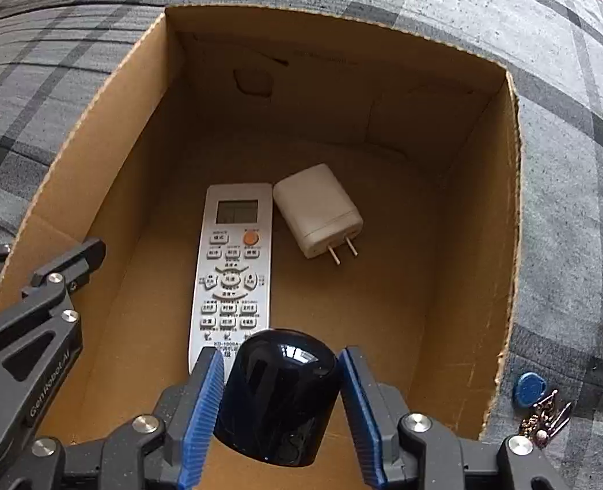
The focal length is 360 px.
depth gap the point at <238, 97> vs the point at <414, 430>: 18 centimetres.
distance camera to the point at <344, 322>: 22 centimetres.
the point at <45, 326> depth (from camera): 11 centimetres.
range the point at <414, 430> to the point at <344, 322>: 15 centimetres.
farthest of the point at <575, 232> and the point at <572, 122>: The point at <572, 122>.
lens-to-point at <14, 231> distance: 23 centimetres.
distance between the point at <238, 97> and the point at <572, 122>: 36 centimetres.
